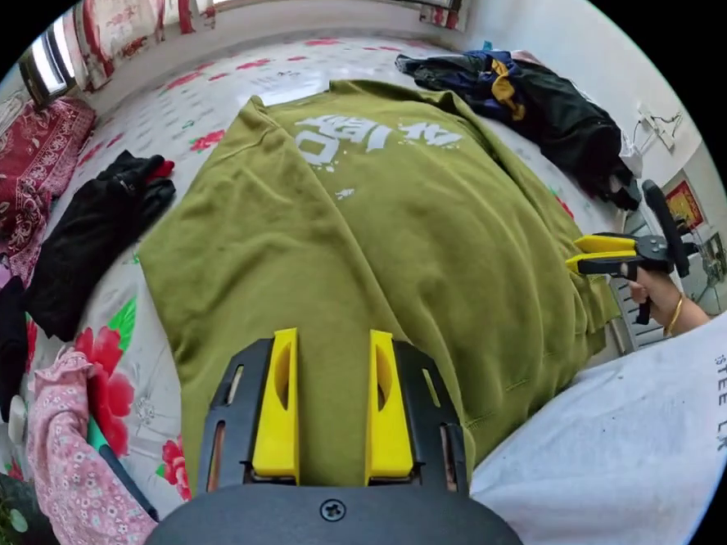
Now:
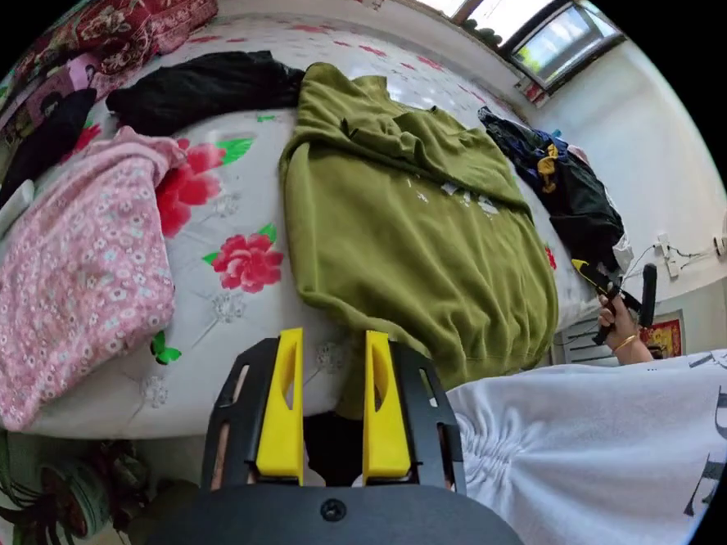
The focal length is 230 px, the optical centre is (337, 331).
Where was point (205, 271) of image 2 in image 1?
[165, 486]
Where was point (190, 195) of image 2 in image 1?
[117, 404]
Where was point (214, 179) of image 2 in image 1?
[124, 378]
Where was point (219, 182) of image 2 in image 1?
[129, 381]
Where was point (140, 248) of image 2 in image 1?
[109, 504]
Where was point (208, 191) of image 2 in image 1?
[126, 395]
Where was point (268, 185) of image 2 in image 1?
[166, 363]
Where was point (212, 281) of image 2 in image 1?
[175, 494]
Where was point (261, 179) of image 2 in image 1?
[158, 357]
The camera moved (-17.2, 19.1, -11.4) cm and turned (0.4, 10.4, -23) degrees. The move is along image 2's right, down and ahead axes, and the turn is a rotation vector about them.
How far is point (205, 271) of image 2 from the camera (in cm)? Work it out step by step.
In image 1: (165, 486)
Lens distortion: too large to triangulate
Depth: about 29.2 cm
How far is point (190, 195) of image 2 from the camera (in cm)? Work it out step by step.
In image 1: (117, 404)
Lens distortion: too large to triangulate
Depth: about 30.0 cm
